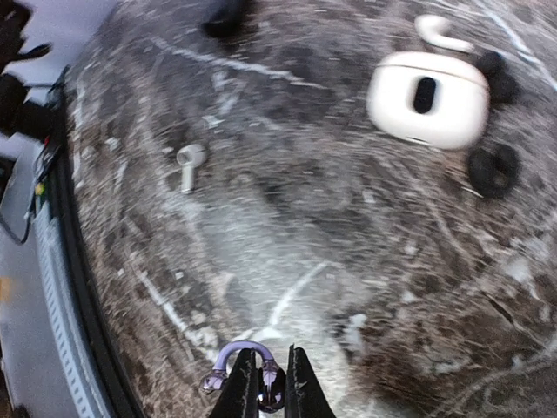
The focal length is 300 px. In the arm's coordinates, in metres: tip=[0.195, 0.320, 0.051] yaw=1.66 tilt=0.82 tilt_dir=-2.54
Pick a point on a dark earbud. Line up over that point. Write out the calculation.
Dark earbud: pixel (493, 170)
Going straight down, the gripper lands at: (271, 361)
Gap right in the image ≈ 0.087 m
Gap up in the image ≈ 0.067 m
Image right, in the arm's axes = (cos(yaw), sin(yaw)) = (cos(1.66), sin(1.66)) = (-0.089, 0.996)
Image up, in the arm's axes = (-sin(yaw), cos(yaw)) = (-0.996, -0.089)
Move = gap right × image right + gap up × image up = 0.087 × (-0.089, 0.996) + 0.067 × (-0.996, -0.089) = (-0.074, 0.081) m
New position = tip + move = (0.195, 0.320) + (-0.074, 0.081) = (0.121, 0.401) m
Length of the move = √((-0.074)² + 0.081²) = 0.110 m
Already lined up (within 0.02 m)? 0.110 ≥ 0.02, so no
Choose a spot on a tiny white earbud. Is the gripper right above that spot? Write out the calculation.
Tiny white earbud: pixel (192, 156)
Going straight down, the gripper lands at: (271, 361)
Gap right in the image ≈ -0.073 m
Gap up in the image ≈ 0.105 m
Image right, in the arm's axes = (cos(yaw), sin(yaw)) = (cos(1.66), sin(1.66)) = (-0.089, 0.996)
Image up, in the arm's axes = (-sin(yaw), cos(yaw)) = (-0.996, -0.089)
Move = gap right × image right + gap up × image up = -0.073 × (-0.089, 0.996) + 0.105 × (-0.996, -0.089) = (-0.098, -0.082) m
New position = tip + move = (0.195, 0.320) + (-0.098, -0.082) = (0.097, 0.238) m
Length of the move = √((-0.098)² + (-0.082)²) = 0.128 m
Lined up (within 0.02 m)? 0.128 ≥ 0.02, so no
